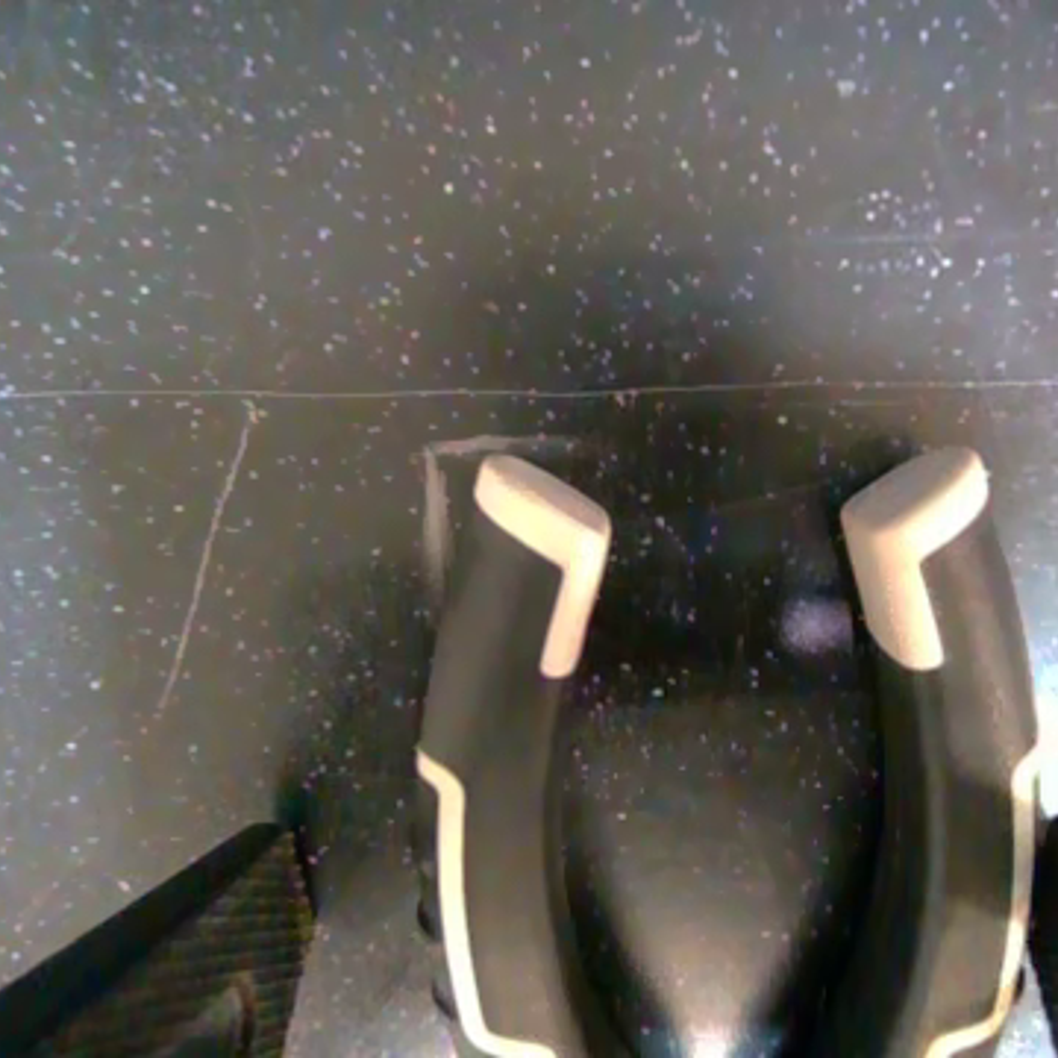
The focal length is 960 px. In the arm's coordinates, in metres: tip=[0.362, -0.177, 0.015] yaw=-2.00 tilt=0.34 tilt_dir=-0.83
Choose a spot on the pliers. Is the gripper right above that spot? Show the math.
Pliers: at (509, 706)
Where the gripper would land: (645, 870)
Gap right in the image ≈ -0.013 m
Gap up in the image ≈ 0.023 m
Image right, in the arm's axes = (cos(yaw), sin(yaw)) = (cos(-2.00), sin(-2.00)) = (-0.416, -0.909)
Image up, in the arm's axes = (-sin(yaw), cos(yaw)) = (0.909, -0.416)
Move = gap right × image right + gap up × image up = -0.013 × (-0.416, -0.909) + 0.023 × (0.909, -0.416) = (0.026, 0.002) m
Target = tip + move = (0.362, -0.177) + (0.026, 0.002) = (0.388, -0.175) m
Length of the move = √(0.026² + 0.002²) = 0.026 m
Lined up (within 0.02 m)? 0.026 ≥ 0.02, so no
